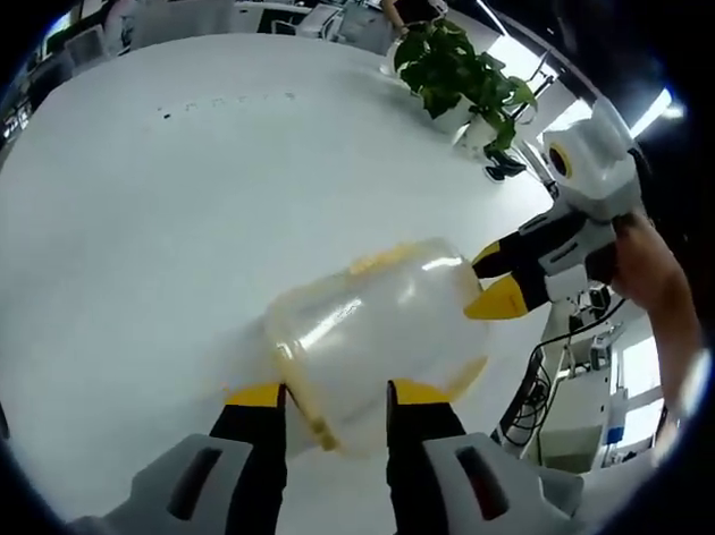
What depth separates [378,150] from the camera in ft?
1.061

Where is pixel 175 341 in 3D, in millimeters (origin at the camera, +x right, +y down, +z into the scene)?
(-139, 56, 138)

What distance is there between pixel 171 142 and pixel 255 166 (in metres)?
0.126

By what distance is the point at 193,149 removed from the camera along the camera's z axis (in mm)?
206

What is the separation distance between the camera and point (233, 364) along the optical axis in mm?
152

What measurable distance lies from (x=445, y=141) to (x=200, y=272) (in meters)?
0.511

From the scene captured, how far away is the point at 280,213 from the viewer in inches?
8.62

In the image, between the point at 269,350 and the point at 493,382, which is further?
the point at 493,382

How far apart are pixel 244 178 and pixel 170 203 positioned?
82mm

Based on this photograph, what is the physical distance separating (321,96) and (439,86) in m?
0.262

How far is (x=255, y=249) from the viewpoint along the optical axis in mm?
195

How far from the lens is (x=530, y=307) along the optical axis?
13.6 cm

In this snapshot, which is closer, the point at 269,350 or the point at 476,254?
the point at 269,350

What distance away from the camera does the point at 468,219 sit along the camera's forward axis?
0.351 metres

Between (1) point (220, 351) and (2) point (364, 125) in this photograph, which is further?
(2) point (364, 125)

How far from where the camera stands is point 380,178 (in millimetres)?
297

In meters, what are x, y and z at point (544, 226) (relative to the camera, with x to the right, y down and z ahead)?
(0.168, -0.038, 0.166)
